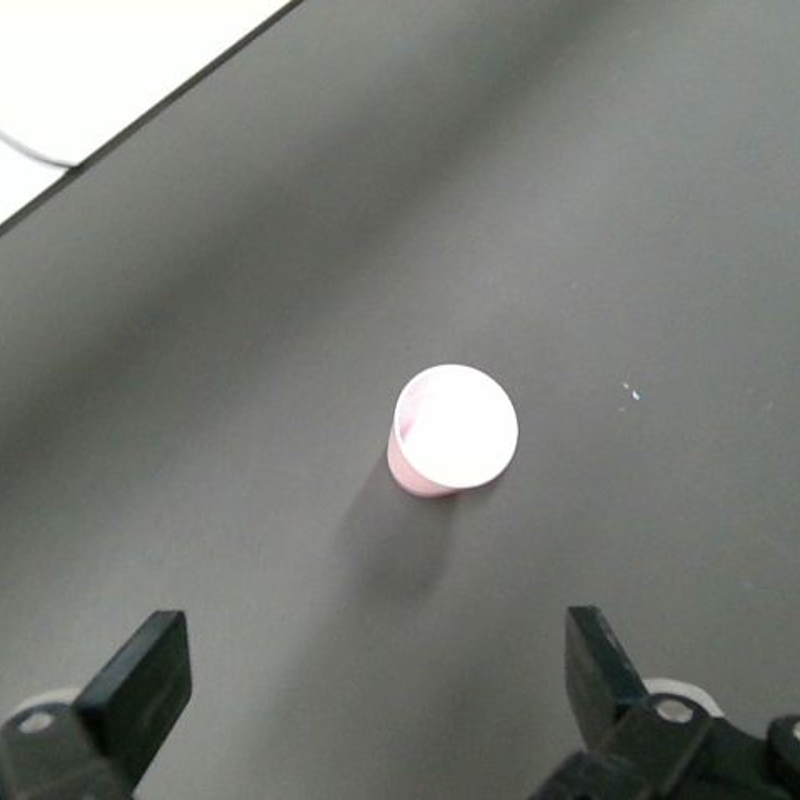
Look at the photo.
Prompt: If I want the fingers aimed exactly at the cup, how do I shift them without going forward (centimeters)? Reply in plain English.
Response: Go 3 cm right and 2 cm up.

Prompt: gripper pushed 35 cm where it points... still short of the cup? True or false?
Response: false

